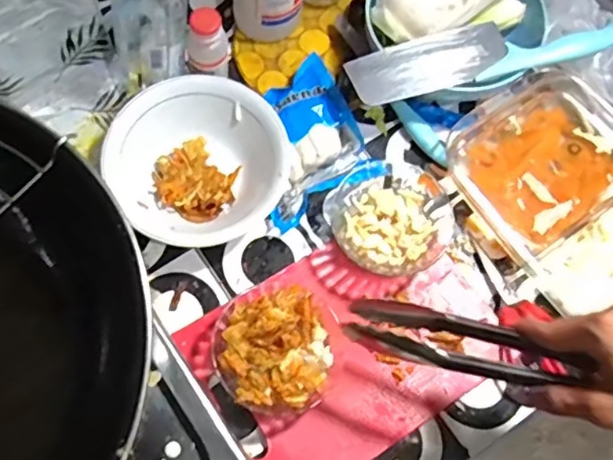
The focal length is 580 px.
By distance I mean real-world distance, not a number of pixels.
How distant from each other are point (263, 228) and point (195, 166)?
9.1 centimetres

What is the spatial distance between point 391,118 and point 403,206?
0.11 meters

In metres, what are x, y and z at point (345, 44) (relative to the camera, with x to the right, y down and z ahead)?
(0.041, -0.198, 0.625)

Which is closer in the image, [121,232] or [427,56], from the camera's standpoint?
[121,232]

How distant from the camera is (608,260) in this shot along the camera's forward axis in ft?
1.83

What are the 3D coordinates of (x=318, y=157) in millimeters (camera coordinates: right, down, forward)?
(11, -71, 574)

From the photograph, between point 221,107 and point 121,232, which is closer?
point 121,232

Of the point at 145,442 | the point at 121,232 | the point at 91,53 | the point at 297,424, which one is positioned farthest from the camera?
the point at 91,53

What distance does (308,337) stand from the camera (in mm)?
493

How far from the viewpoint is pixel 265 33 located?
24.52 inches

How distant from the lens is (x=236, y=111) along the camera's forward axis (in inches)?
22.20

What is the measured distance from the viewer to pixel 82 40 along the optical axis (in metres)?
0.54

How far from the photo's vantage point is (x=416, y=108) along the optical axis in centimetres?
61.1

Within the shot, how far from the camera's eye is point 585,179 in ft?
1.92

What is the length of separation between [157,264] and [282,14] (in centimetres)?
28.1

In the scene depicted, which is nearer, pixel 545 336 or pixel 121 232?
pixel 121 232

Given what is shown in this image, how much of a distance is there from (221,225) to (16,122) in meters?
0.24

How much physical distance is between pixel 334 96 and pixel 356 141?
1.99 inches

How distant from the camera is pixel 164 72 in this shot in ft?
1.76

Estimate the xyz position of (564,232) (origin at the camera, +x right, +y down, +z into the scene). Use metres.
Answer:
(0.246, 0.003, 0.574)

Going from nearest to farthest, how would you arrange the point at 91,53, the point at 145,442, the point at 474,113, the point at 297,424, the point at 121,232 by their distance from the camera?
the point at 121,232
the point at 145,442
the point at 297,424
the point at 91,53
the point at 474,113

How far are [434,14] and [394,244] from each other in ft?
0.72

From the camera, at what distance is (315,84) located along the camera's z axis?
59.1 cm
